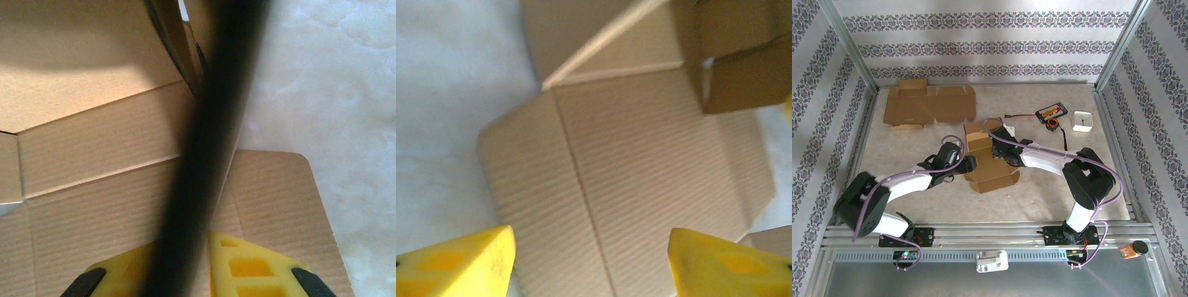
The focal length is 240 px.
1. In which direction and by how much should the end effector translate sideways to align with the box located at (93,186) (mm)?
73 mm to the left, roughly.
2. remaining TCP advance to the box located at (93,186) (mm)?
73 mm along the approach axis.
